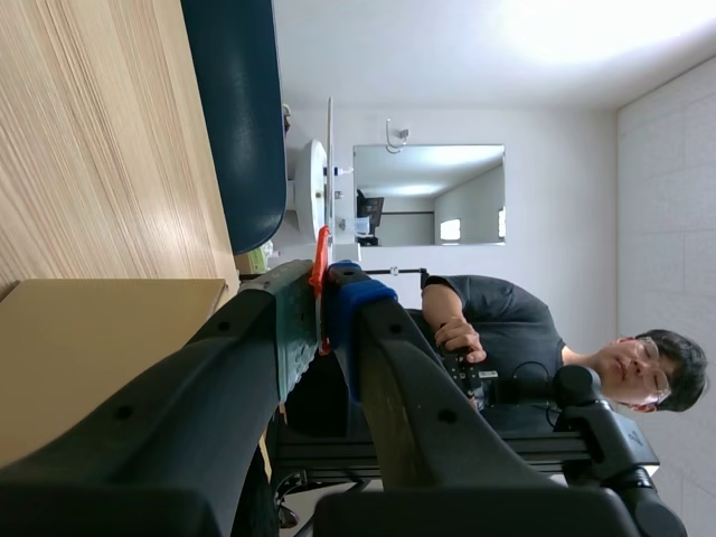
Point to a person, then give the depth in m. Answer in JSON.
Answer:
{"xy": [526, 337], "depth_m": 1.100}

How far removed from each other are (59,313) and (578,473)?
0.96 m

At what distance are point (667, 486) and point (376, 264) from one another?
1985mm

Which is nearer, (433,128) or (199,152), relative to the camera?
(199,152)

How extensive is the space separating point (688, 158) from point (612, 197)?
1.883 ft

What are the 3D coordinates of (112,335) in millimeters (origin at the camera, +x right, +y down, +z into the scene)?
(-108, 30, 186)

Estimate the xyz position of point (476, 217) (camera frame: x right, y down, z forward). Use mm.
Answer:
(727, -316, 2861)

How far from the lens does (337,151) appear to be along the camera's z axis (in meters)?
2.72

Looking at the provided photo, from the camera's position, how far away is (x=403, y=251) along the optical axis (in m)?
2.75

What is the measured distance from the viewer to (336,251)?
2328 millimetres

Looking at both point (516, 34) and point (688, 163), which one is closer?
point (516, 34)

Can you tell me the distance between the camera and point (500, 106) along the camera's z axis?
266.0cm

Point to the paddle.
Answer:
[322,252]

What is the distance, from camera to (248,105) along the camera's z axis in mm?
546

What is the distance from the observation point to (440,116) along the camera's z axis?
8.825ft

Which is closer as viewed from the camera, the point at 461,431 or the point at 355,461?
the point at 461,431

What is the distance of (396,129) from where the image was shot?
2.70m

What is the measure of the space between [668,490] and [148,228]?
288.5cm

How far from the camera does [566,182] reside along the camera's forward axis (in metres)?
2.69
